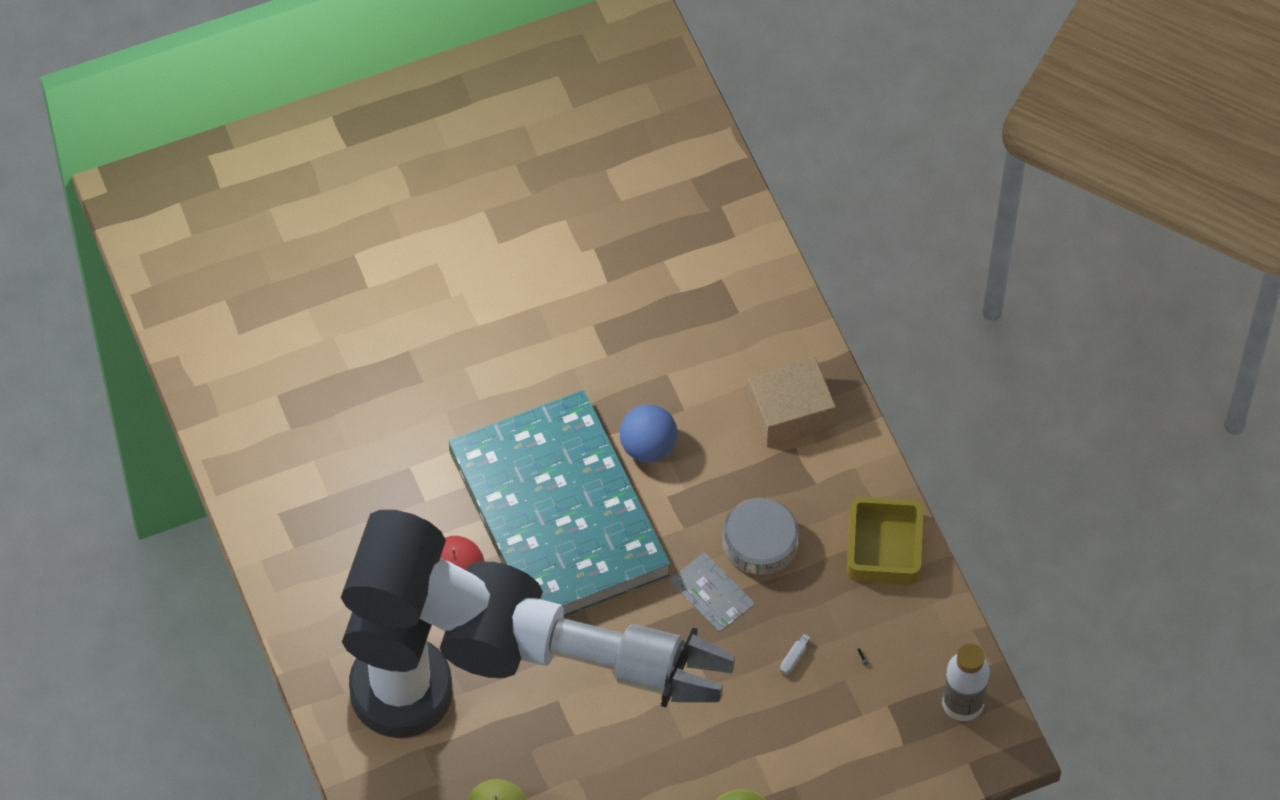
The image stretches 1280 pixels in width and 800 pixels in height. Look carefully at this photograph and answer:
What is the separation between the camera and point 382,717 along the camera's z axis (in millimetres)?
4646

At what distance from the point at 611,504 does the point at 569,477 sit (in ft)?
0.19

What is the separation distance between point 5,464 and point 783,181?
118.8cm

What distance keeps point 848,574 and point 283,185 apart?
83.8 cm

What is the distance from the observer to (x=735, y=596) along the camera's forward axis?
4.76m

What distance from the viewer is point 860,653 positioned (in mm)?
4721

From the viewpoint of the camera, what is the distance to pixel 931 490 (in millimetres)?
5881

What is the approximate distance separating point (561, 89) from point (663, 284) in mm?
300

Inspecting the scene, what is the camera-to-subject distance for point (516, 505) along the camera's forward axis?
188.31 inches

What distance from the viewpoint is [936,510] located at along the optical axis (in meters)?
5.87

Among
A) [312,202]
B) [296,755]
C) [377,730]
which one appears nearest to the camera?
[377,730]

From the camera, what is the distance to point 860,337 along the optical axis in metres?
6.00

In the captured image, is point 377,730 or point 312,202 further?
point 312,202

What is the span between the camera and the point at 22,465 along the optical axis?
5.89 m

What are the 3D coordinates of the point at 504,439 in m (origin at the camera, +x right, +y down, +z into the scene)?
(-0.154, 0.045, 4.825)

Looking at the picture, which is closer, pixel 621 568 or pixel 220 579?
pixel 621 568

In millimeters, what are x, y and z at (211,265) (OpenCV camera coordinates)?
(-503, -158, 4971)
